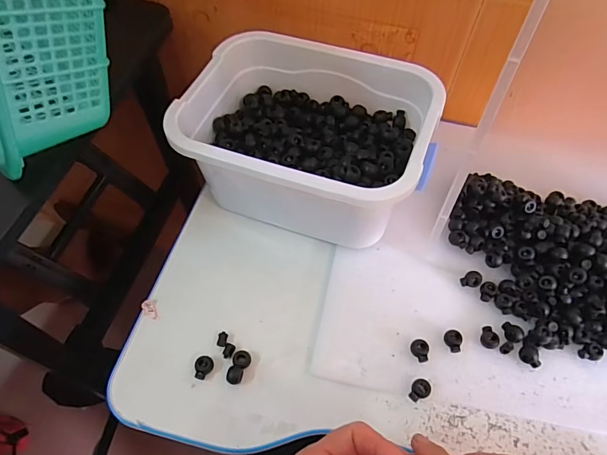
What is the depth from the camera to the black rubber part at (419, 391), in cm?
39.0
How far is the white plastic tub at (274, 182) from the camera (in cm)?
45.4
